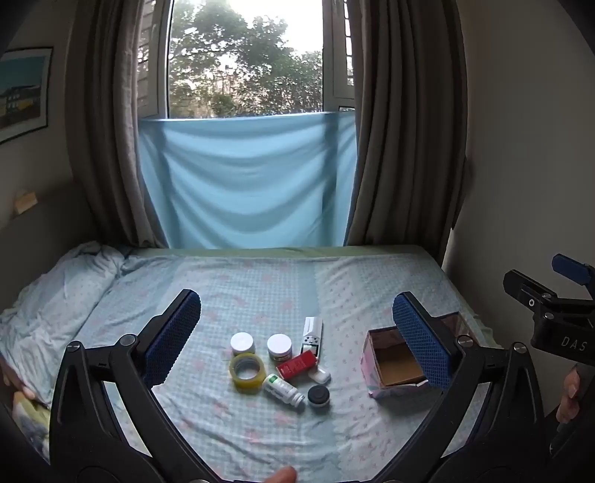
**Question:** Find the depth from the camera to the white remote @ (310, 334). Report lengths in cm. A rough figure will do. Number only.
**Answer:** 64

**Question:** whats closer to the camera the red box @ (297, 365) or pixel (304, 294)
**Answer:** red box @ (297, 365)

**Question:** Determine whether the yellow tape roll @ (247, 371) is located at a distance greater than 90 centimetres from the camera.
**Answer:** no

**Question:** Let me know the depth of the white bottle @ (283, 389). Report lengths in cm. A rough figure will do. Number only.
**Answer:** 45

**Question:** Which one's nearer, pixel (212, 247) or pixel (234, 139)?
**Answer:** pixel (234, 139)

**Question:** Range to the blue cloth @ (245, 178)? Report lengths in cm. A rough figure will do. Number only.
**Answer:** 116

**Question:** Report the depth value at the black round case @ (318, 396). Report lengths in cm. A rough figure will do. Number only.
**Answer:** 44

